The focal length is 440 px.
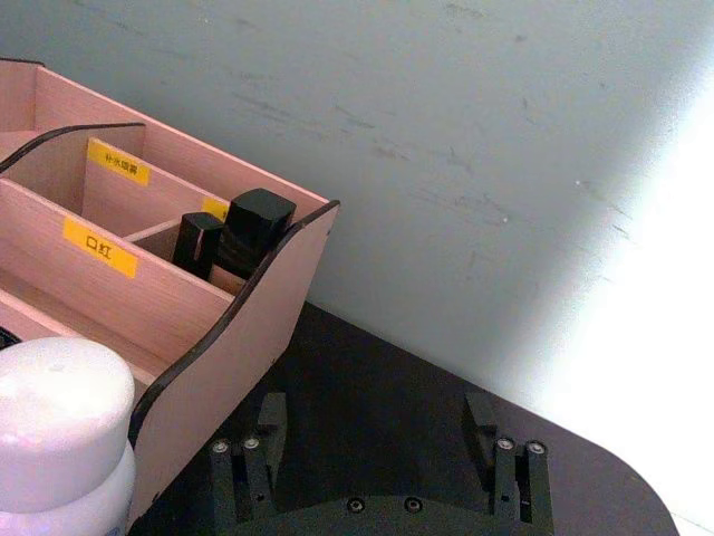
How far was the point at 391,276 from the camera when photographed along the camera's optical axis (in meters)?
0.432

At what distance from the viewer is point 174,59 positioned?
0.413 meters

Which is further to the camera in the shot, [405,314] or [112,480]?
[405,314]

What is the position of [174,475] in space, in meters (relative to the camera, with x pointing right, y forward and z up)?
(-0.100, 0.243, -0.115)

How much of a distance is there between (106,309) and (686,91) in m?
0.417

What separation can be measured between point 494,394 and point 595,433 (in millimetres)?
114

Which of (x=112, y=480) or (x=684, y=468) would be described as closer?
(x=112, y=480)

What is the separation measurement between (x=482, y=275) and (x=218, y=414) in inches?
10.16

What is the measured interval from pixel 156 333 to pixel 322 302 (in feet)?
0.755

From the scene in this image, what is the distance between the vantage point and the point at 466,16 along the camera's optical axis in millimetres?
334

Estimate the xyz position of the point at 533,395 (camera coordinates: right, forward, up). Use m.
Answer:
(0.179, 0.436, -0.127)

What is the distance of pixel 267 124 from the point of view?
0.411 m

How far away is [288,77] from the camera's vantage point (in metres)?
0.389

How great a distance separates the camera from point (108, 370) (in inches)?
4.35

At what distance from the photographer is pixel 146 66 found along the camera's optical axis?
1.389 feet

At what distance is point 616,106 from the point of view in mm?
329

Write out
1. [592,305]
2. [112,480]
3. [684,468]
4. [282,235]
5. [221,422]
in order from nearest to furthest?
1. [112,480]
2. [282,235]
3. [221,422]
4. [592,305]
5. [684,468]

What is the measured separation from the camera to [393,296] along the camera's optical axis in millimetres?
439

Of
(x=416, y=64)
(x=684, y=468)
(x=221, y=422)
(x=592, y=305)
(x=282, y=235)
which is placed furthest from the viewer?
(x=684, y=468)

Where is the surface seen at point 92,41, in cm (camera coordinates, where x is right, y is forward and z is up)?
(-26.0, 43.1, 22.4)

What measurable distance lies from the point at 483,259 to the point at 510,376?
12.7 centimetres

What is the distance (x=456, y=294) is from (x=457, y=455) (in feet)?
0.478

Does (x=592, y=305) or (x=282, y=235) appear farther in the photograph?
(x=592, y=305)
